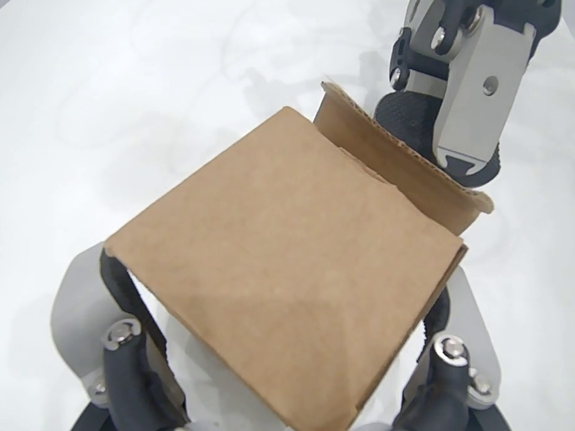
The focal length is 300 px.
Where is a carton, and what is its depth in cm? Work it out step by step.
Position in the image: (284, 217)
Opposite edges: (223, 152), (410, 333)
Size in the image = sqrt((410 - 223)^2 + (333 - 152)^2) = 260 px
Real size ≈ 8.5 cm
Depth = focal length * real size / size in the image = 300 * 8.5 / 260 = 9.8 cm
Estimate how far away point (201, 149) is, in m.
0.200
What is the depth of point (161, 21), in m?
0.249
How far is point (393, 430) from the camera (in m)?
0.061
